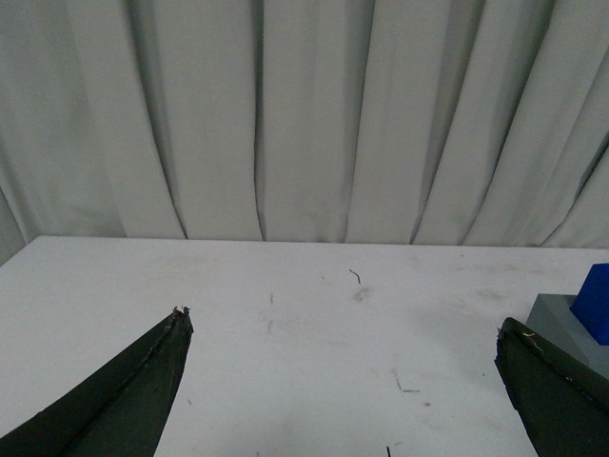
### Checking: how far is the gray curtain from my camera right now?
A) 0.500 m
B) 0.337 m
A)

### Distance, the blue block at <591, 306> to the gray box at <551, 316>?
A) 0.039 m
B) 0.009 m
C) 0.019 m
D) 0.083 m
A)

